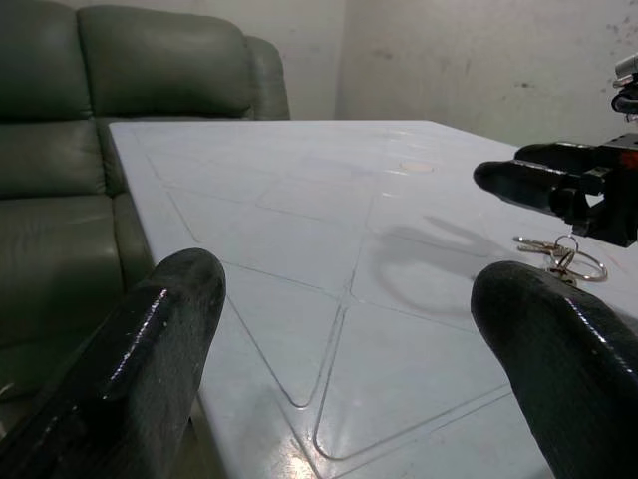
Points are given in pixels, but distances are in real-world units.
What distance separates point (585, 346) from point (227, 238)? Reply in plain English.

It's about 27.7 cm.

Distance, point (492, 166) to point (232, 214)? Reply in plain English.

roughly 21.7 cm

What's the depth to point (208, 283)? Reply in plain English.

Roughly 9.3 cm.

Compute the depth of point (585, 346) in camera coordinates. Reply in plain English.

It's about 6.6 cm away.

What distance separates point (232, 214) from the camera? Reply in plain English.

Approximately 36.2 cm.

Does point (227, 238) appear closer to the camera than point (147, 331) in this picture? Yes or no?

no

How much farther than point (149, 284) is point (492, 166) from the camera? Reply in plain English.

Approximately 21.6 cm.

